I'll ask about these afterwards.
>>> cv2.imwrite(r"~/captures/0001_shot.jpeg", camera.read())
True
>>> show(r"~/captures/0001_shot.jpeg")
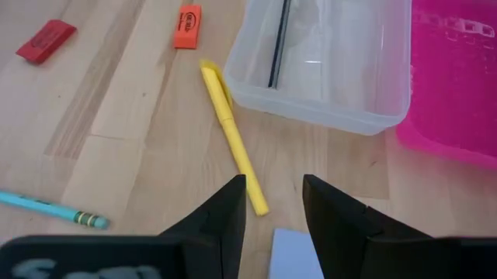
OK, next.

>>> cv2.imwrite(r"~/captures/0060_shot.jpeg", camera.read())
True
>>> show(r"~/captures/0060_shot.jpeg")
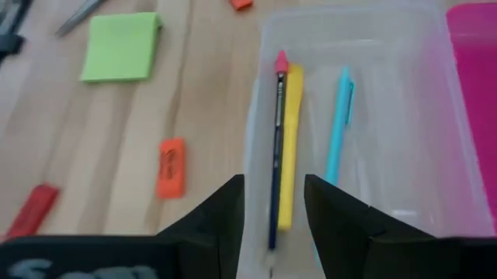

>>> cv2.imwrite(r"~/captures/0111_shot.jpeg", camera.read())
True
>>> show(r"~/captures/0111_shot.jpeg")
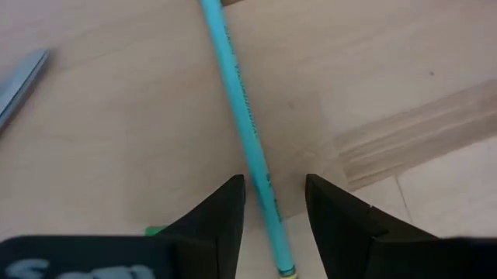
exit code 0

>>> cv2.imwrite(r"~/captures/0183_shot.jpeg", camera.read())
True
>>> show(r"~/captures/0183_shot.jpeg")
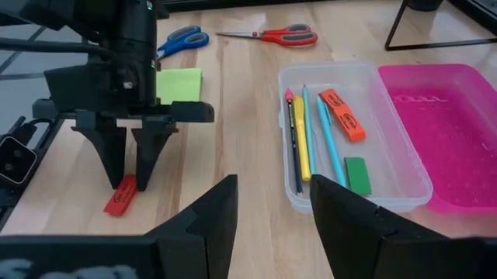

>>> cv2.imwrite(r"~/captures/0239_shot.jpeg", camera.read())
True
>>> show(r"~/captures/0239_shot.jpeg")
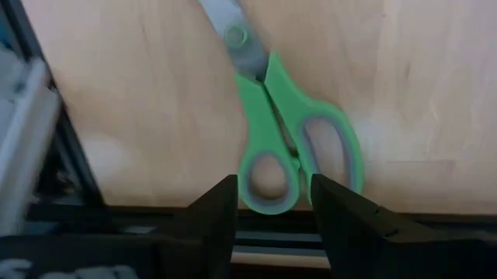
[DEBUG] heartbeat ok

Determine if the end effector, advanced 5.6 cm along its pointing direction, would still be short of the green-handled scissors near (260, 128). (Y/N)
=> N
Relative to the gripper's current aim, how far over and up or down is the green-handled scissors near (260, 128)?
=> left: 0.4 cm / up: 1.3 cm
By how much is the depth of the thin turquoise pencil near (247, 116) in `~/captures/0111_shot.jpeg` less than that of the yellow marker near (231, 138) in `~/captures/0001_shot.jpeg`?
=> 8.8 cm
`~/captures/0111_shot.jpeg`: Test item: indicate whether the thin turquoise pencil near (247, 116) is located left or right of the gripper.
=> left
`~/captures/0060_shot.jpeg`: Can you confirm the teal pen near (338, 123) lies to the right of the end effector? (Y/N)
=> Y
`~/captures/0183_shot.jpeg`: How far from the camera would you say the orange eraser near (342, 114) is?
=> 32.7 cm
